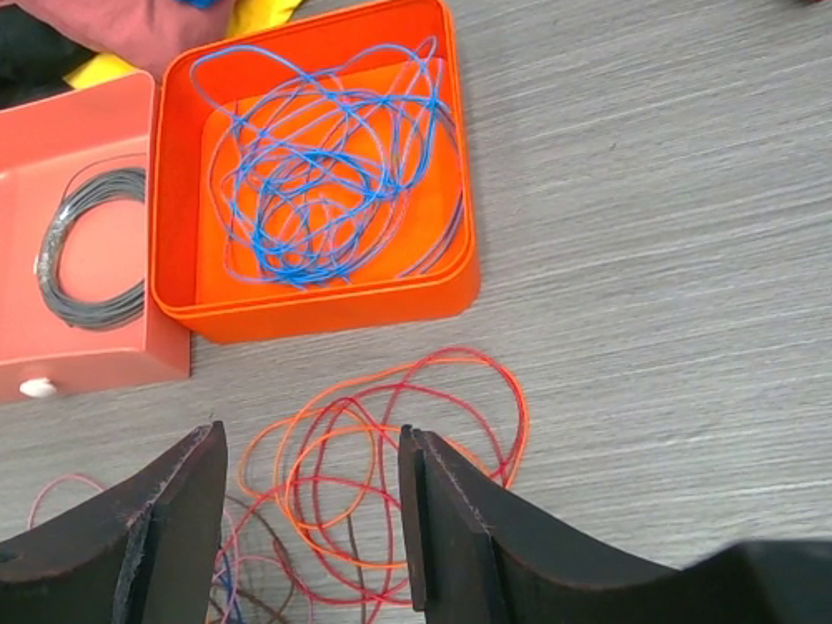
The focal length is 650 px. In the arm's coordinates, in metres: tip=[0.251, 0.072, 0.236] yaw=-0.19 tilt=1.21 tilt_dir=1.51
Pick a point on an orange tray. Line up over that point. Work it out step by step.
Orange tray: pixel (225, 308)
Going straight down, the gripper lands at: (451, 522)
Offset right in the image ~ -0.110 m
Offset up in the image ~ 0.113 m
Image right, in the arm's axes = (cos(yaw), sin(yaw)) = (cos(-0.19), sin(-0.19)) = (0.982, -0.189)
Image up, in the arm's axes = (-sin(yaw), cos(yaw)) = (0.189, 0.982)
Move = offset right * image right + offset up * image up = -0.110 * (0.982, -0.189) + 0.113 * (0.189, 0.982) = (-0.087, 0.132) m
New position = tip + move = (0.251, 0.072) + (-0.087, 0.132) = (0.164, 0.204) m
Distance to move = sqrt((-0.087)**2 + 0.132**2) = 0.158 m
Lined up to begin with (within 0.02 m)? 0.158 >= 0.02, so no
